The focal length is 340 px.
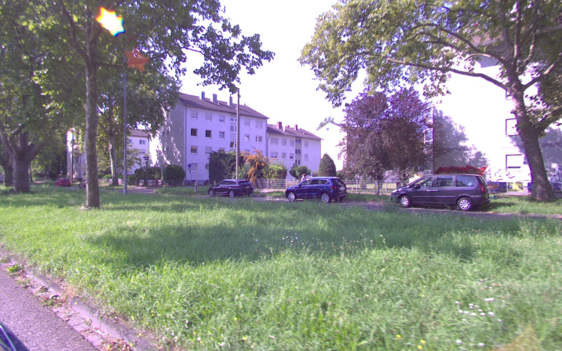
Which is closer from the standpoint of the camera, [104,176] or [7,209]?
[7,209]

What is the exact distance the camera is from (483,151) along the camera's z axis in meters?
27.7

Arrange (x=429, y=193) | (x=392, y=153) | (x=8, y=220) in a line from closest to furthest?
(x=8, y=220), (x=429, y=193), (x=392, y=153)

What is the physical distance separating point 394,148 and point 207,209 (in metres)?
26.8

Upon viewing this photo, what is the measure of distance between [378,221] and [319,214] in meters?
1.59

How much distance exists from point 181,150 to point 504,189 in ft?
142

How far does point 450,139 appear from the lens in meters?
29.5

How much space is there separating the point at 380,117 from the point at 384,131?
1463 millimetres

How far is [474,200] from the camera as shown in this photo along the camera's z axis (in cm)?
1606

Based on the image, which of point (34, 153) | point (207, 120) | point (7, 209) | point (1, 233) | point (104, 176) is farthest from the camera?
point (104, 176)

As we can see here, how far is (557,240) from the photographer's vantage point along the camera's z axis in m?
5.34

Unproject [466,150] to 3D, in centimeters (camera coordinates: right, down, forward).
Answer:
(1557, -205, 2857)

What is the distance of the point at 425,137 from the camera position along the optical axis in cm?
2730

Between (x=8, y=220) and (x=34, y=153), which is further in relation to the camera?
(x=34, y=153)

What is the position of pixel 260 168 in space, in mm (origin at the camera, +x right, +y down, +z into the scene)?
(-2271, -781, 37498)

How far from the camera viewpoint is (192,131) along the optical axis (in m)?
55.2

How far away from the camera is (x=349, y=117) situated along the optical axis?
29.3 meters

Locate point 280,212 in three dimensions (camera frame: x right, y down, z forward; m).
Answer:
(-0.02, 0.92, 8.72)

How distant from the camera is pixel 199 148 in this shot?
54445 mm

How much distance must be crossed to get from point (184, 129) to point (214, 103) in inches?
406

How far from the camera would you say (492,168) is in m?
27.4

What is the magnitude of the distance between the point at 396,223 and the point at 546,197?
14.7 metres

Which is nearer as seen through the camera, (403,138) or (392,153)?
(403,138)
